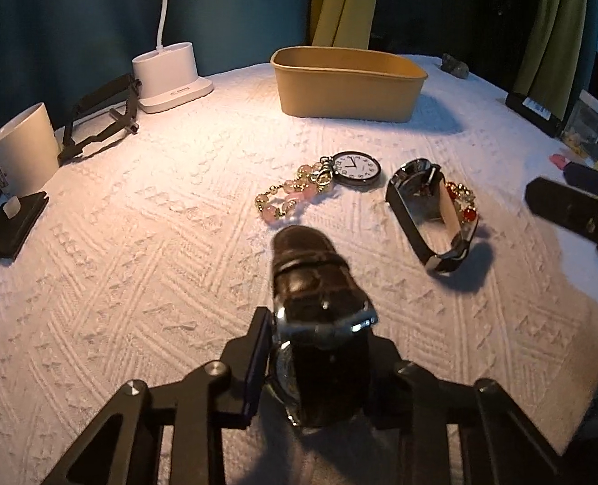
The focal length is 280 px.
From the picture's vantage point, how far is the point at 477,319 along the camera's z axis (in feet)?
0.425

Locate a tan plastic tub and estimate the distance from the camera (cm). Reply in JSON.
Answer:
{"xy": [347, 86], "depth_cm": 23.5}

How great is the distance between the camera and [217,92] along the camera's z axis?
0.334m

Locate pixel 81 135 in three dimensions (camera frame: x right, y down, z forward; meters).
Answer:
(-0.304, -0.149, 0.280)

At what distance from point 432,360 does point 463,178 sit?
0.167 metres

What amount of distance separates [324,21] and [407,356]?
52.9 cm

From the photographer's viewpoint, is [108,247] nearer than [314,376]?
No

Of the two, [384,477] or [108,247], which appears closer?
[384,477]

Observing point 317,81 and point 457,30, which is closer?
point 317,81

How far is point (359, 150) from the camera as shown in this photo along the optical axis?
0.230 meters

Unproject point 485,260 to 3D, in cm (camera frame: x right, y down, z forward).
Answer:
(12.3, 1.2, 15.6)

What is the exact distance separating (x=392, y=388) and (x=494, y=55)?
3.996ft

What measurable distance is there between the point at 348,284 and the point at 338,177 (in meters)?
0.140

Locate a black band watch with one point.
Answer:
(431,211)

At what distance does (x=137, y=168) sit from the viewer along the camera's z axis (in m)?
0.218

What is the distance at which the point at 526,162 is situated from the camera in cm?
23.8

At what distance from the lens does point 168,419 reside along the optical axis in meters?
0.064

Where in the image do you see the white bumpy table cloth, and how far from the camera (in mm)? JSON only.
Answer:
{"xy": [152, 252], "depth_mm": 158}

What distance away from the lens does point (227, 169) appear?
211 millimetres

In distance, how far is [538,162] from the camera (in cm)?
24.3

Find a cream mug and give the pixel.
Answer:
(22,147)
